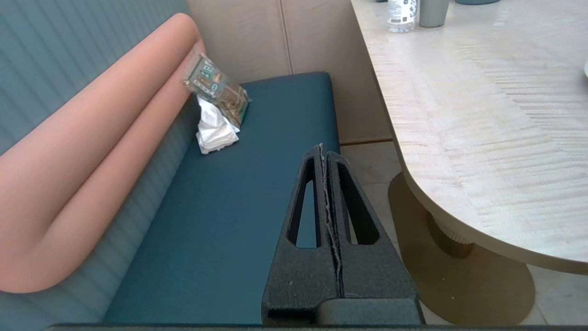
How far from the camera would you say the blue bench seat at pixel <229, 207> is? A rough figure will do. Answer: About 79 cm
I need to know: is the spot at pixel <473, 25> nearer the camera than the spot at pixel <323, 120> is? Answer: Yep
Is the spot at pixel <522, 185> nearer to the point the photo was taken from than the spot at pixel <188, 293>? Answer: Yep
Need depth of the spot at pixel <137, 292> from the camera. A rough figure will do. Answer: About 64 cm
